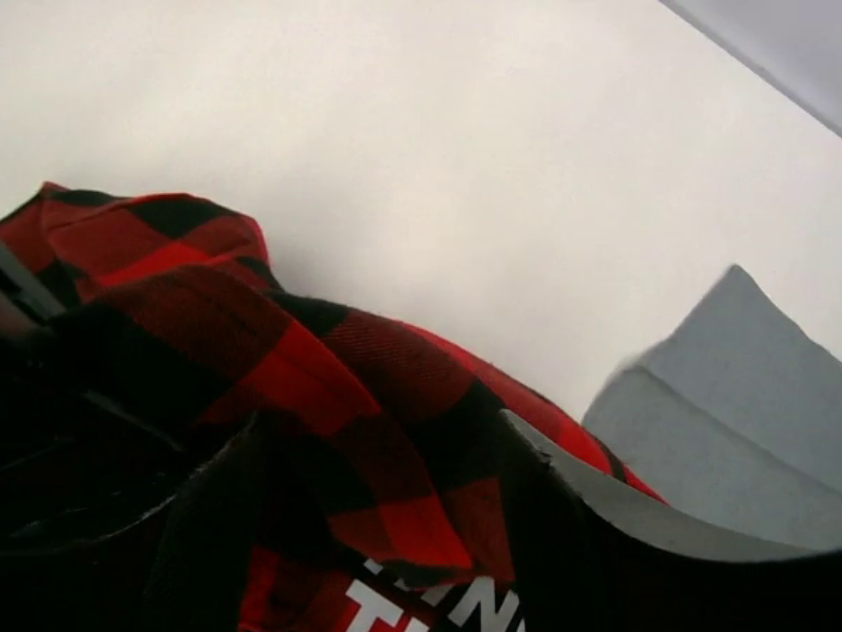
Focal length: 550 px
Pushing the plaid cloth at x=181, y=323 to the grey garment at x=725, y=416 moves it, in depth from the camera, farther
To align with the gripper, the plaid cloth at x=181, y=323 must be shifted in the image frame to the right.
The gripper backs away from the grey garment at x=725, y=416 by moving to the left.
